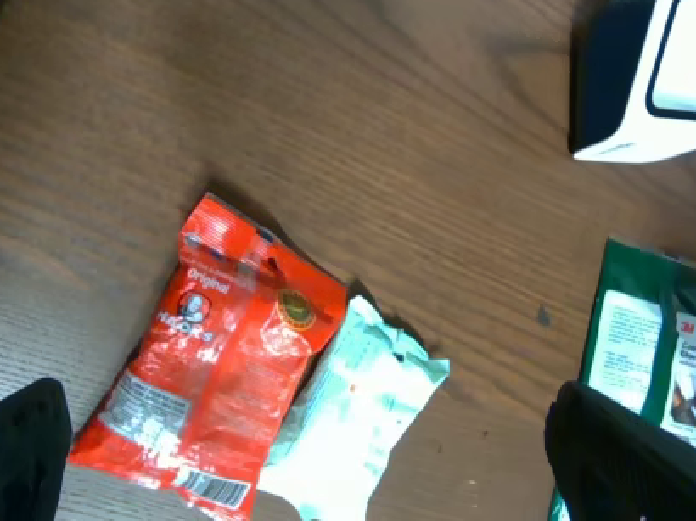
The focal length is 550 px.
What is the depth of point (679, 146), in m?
0.391
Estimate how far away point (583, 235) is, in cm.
42.5
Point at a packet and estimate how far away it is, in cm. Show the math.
Location: (177, 435)
Edges: (157, 488), (280, 242)
Span in pixels = sqrt((280 - 157)**2 + (488 - 242)**2) = 275 px
Actual span ~ 15.2 cm
Distance = focal length * actual span / span in pixels = 550 * 15.2 / 275 = 30.4 cm
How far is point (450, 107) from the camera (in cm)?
39.0
